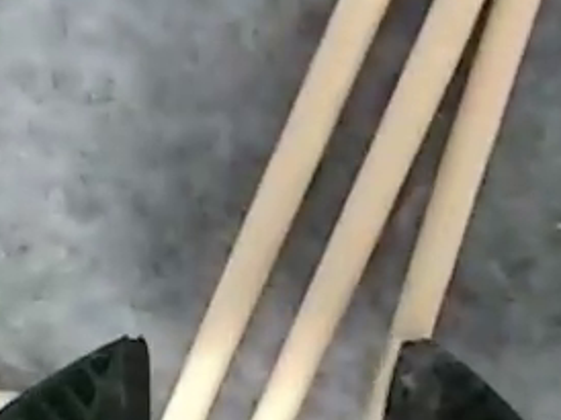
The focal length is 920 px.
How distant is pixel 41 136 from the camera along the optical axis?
0.428ft

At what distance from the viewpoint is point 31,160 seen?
0.431 feet

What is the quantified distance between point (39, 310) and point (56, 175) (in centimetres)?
2.1

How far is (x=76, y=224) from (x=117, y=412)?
0.031 metres

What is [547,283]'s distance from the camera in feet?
0.405

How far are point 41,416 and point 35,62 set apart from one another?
0.050 meters

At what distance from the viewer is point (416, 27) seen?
0.394 ft

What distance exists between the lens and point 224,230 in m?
0.129

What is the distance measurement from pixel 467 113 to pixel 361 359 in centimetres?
3.7

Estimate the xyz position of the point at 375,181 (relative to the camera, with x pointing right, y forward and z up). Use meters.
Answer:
(0.012, 0.122, 0.004)

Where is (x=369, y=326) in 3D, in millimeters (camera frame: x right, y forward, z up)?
(12, 128, -16)

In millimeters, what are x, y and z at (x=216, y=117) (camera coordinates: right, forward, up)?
(-9, 126, 13)

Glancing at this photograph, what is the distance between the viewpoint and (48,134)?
5.13 inches

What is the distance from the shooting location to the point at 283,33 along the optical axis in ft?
0.402

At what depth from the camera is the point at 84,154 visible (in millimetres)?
130

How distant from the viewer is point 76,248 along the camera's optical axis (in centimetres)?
13.3

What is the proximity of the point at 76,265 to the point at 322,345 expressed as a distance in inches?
1.48
